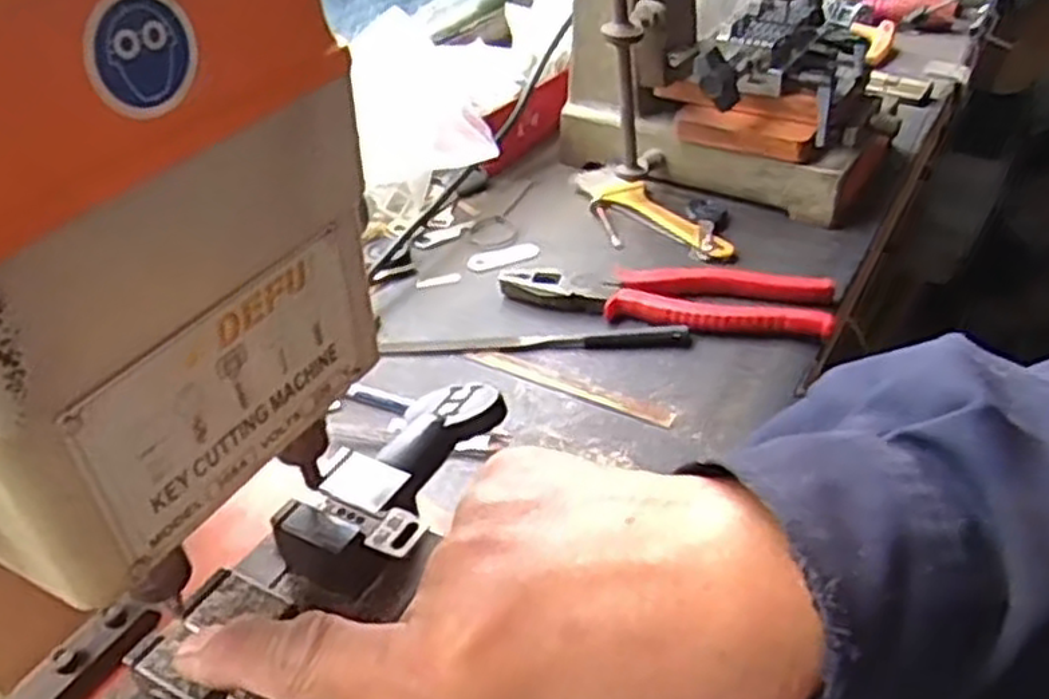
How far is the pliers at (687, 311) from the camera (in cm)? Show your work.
Edges: (501, 285), (833, 313)
True span across the view ~ 19.4 cm
Span in the image = sqrt((833 - 501)**2 + (313 - 285)**2) = 333 px
Focal length ~ 910 px
Distance = focal length * true span / span in the image = 910 * 19.4 / 333 = 53.0 cm
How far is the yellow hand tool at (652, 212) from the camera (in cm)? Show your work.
Edges: (589, 170), (718, 262)
True span across the view ~ 10.6 cm
Span in the image = sqrt((718 - 589)**2 + (262 - 170)**2) = 158 px
Distance = focal length * true span / span in the image = 910 * 10.6 / 158 = 61.1 cm
